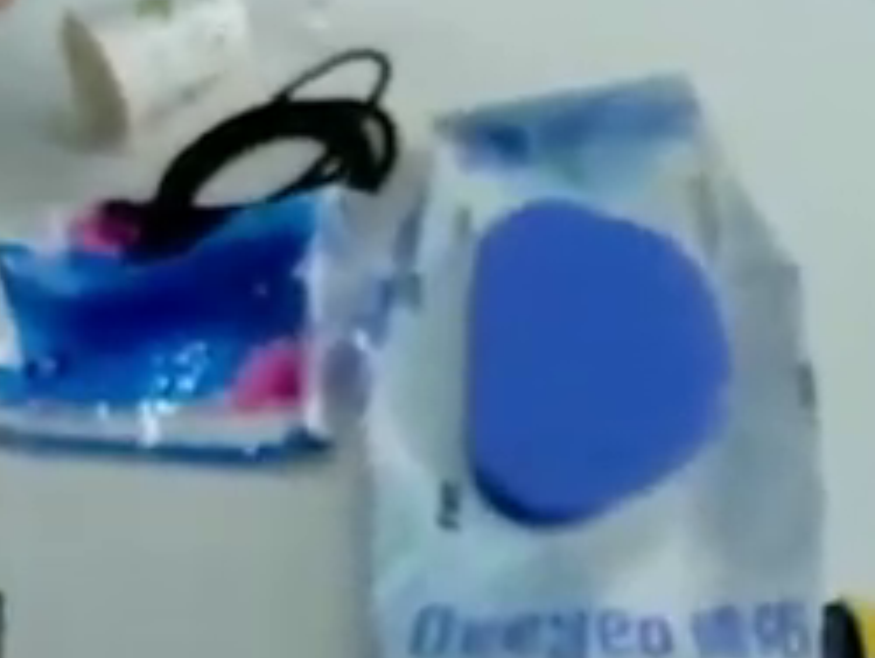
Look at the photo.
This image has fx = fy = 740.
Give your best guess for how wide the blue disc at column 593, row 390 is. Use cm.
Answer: approx. 7.3 cm
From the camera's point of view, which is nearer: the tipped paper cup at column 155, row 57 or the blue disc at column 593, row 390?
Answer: the blue disc
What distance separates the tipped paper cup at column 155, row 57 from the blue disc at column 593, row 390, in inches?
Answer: approx. 10.0 in
